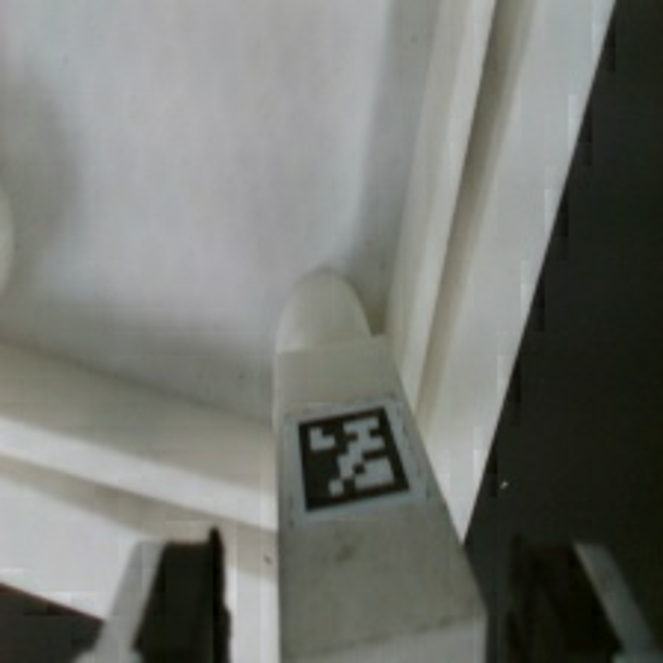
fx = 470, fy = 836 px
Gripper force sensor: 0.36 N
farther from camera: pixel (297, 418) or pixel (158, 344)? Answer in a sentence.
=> The farther one is pixel (158, 344).
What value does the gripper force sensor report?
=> 0.36 N
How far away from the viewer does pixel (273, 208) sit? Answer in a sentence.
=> The depth is 15.1 cm.
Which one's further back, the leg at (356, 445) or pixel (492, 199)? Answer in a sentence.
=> Pixel (492, 199) is farther.
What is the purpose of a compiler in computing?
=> A compiler translates source code written in a programming language into another form, typically machine code that a computer can execute.
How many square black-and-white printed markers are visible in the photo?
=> There is one square black-and-white marker visible.
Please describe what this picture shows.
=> The picture shows a white post-like part bearing a square printed marker, standing at the corner of a white panel with raised edges, with two blurry gripper fingers at the bottom and a dark surface to the right.
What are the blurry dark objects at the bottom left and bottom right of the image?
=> The fingers of a gripper
